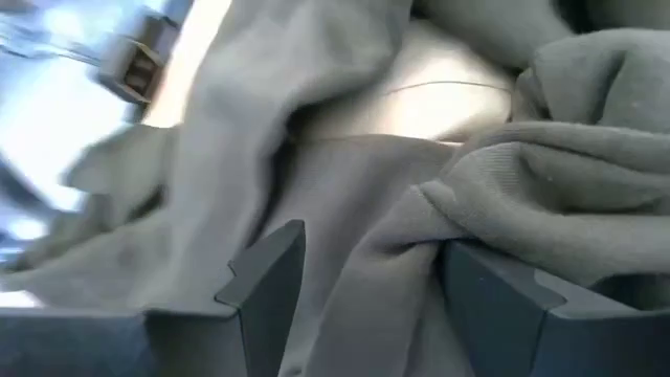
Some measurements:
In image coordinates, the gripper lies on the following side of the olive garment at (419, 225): left.
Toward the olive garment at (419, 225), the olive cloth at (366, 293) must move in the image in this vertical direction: up.
